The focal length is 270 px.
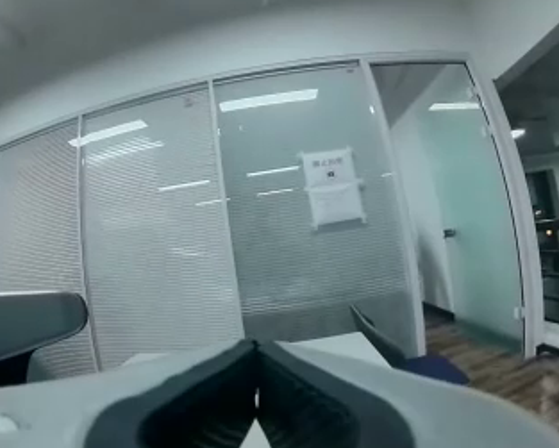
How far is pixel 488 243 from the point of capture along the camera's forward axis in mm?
2005

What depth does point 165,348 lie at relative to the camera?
1.612 m

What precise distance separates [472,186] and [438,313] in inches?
60.48

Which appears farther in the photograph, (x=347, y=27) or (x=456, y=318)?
(x=456, y=318)

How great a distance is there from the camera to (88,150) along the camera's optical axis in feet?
5.578

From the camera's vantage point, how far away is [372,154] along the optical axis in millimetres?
1699

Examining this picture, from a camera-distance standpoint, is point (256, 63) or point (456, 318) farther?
point (456, 318)

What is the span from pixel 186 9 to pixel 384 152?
6.343ft

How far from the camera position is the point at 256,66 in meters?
1.714

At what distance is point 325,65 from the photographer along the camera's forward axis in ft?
5.688

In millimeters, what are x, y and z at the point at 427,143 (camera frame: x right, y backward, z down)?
(1482, -2486, -776)

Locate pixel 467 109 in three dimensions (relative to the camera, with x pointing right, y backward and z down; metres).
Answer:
(1.542, -1.894, -0.897)

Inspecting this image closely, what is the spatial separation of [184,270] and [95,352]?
3.142 feet

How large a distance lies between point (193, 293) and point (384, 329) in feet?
4.029

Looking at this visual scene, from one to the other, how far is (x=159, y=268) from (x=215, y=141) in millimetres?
914

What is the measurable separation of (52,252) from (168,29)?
200.7 centimetres

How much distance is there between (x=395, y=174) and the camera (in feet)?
5.545

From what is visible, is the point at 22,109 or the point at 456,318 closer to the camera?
the point at 22,109

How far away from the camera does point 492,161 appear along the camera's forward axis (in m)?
1.807

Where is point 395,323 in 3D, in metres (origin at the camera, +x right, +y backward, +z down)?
(0.744, -1.641, 0.637)

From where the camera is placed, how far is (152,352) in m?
1.610
